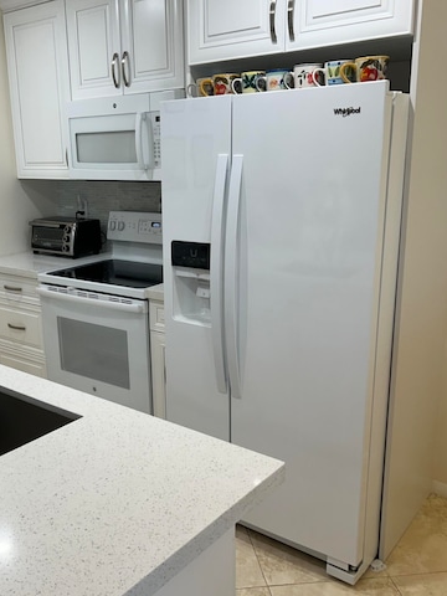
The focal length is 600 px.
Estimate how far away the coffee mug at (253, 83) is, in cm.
210.0
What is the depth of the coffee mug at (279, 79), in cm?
205.7
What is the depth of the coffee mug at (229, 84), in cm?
218.2
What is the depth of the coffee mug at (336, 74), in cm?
193.2
